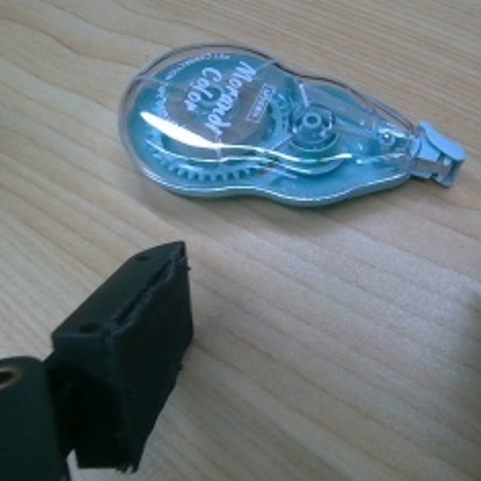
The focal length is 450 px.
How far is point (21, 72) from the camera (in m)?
0.148
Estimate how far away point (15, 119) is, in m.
0.137
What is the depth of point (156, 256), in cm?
8.2
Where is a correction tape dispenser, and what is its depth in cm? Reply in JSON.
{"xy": [240, 127], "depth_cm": 11.9}
